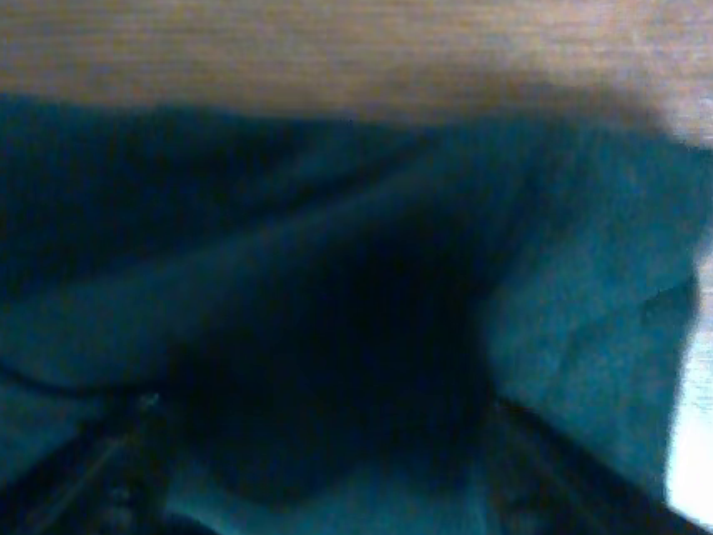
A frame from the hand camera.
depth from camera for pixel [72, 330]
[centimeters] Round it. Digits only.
11
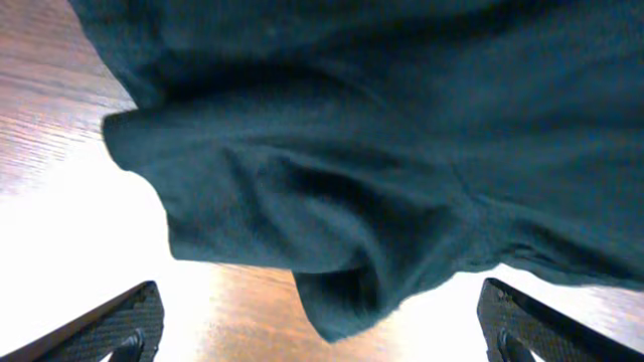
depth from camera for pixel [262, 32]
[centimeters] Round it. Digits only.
11
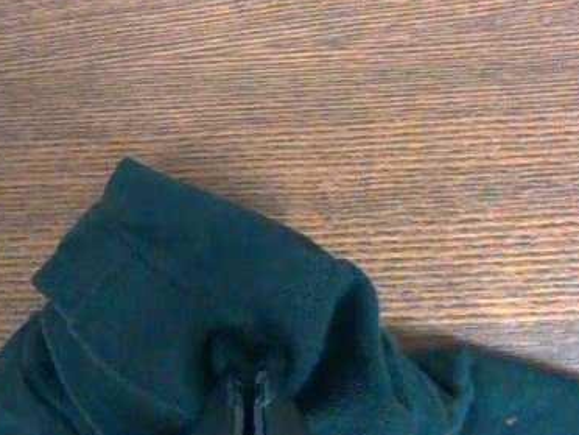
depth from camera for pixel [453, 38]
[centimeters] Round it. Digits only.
16
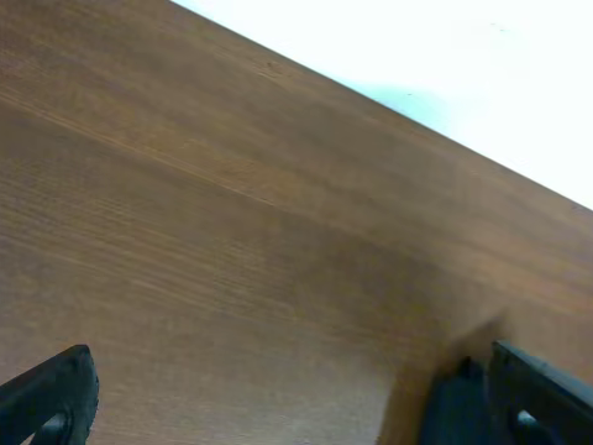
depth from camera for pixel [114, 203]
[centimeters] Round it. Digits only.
32
